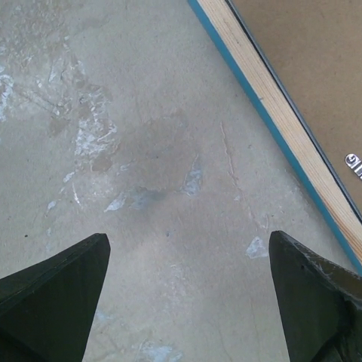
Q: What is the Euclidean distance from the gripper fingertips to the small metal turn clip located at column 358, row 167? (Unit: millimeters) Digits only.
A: 132
